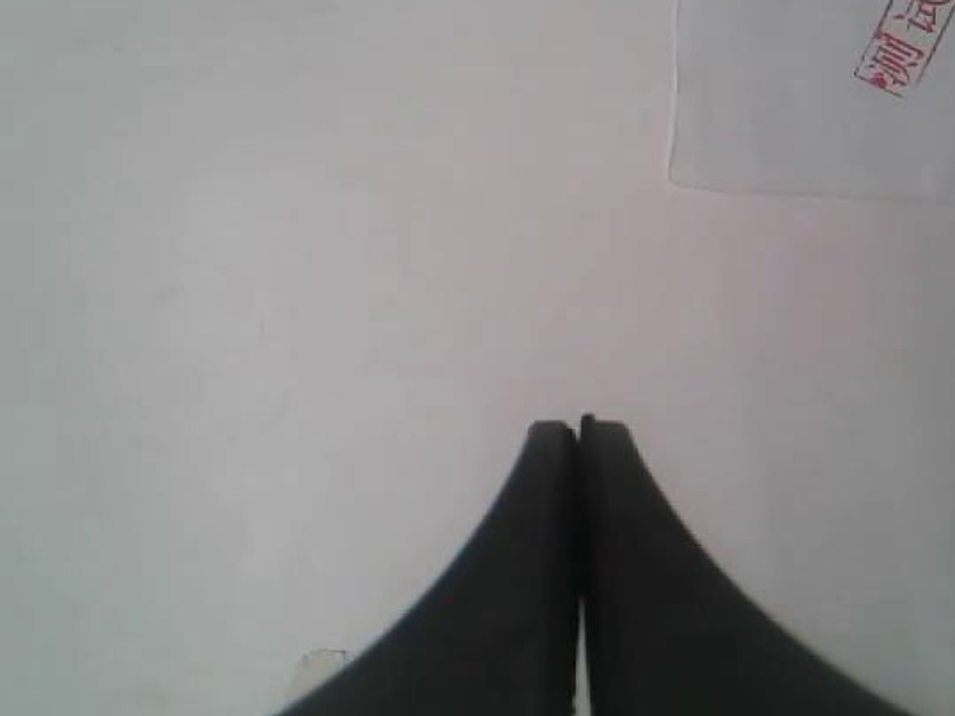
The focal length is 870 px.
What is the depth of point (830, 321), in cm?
26.6
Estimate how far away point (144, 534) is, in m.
0.25
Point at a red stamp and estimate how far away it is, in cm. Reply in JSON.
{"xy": [918, 13], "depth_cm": 28.1}
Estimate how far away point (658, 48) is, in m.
0.28
